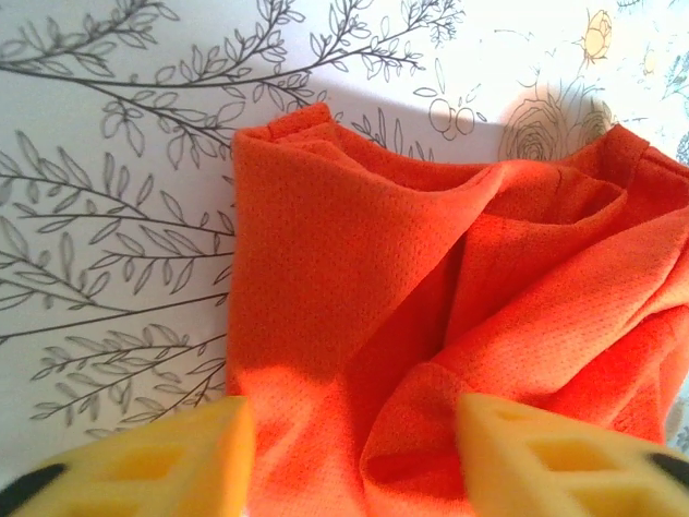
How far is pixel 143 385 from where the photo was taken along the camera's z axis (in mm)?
90

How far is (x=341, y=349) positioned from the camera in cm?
9.1

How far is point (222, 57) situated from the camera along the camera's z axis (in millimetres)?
88

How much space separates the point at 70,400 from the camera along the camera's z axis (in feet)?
0.271

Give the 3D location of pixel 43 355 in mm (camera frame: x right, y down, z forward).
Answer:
(-56, 18, 79)

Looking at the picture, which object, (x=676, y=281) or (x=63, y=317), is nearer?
(x=63, y=317)

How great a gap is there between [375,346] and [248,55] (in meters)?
0.072

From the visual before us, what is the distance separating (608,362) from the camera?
10.2 cm

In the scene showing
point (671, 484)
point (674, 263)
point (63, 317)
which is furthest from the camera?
point (674, 263)

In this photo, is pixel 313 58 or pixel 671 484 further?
pixel 313 58

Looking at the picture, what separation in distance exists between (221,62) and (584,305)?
9.7cm

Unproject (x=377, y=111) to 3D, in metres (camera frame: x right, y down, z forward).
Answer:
(0.009, -0.038, 0.111)

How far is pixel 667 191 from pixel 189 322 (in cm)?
14.3

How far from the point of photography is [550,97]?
0.488 feet

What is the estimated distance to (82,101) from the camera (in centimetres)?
7.6

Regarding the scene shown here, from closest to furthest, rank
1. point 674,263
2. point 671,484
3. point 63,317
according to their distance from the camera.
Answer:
point 671,484 < point 63,317 < point 674,263

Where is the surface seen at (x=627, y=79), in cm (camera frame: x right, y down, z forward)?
(11.9, -7.5, 17.5)

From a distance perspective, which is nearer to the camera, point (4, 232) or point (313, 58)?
point (4, 232)

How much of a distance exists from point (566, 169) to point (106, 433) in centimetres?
14.1

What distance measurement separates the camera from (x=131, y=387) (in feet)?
0.290

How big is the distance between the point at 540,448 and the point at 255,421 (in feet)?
0.192

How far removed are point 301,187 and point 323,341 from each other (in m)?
0.032

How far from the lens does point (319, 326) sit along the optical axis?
0.089 meters
